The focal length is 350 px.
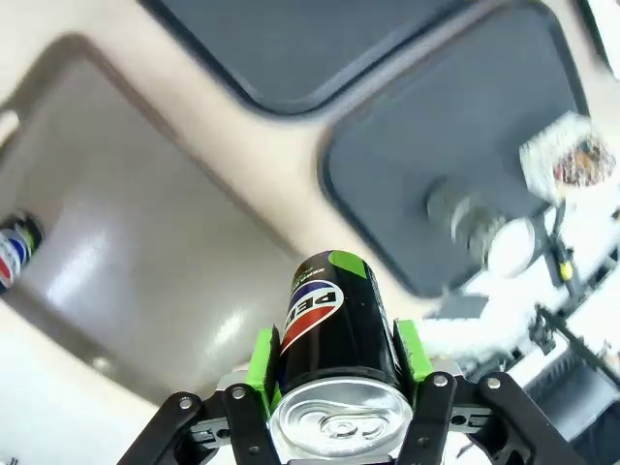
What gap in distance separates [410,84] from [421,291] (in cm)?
23.8

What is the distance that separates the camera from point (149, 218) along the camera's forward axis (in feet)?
0.975

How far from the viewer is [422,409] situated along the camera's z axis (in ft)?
0.273

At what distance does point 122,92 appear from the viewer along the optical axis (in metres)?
0.243

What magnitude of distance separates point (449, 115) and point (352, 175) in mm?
115

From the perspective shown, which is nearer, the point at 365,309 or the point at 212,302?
the point at 365,309

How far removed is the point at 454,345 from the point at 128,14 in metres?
0.801

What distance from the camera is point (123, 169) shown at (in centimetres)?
27.1

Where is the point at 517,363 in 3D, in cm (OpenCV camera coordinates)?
(53.9, 32.8, 75.9)

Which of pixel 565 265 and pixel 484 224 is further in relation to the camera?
pixel 565 265

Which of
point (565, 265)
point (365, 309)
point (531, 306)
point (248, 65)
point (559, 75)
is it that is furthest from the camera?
point (531, 306)

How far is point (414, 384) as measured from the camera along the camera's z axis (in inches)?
4.02

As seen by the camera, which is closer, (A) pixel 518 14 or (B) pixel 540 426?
(B) pixel 540 426

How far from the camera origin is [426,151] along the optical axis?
0.322 metres

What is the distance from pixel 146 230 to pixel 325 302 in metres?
0.228

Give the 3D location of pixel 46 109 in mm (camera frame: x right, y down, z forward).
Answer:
(-230, -111, 230)

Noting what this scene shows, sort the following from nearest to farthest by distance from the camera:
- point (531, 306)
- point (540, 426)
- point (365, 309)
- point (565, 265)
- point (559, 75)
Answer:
point (540, 426)
point (365, 309)
point (559, 75)
point (565, 265)
point (531, 306)

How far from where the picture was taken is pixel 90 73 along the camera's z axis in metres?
0.228

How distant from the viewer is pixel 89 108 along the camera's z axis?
0.790ft

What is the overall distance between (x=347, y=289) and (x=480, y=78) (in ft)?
0.914

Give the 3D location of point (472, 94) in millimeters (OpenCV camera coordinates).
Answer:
(161, -141, 302)

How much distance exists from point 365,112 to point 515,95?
17.7 cm

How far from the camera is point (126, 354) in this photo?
1.195 ft
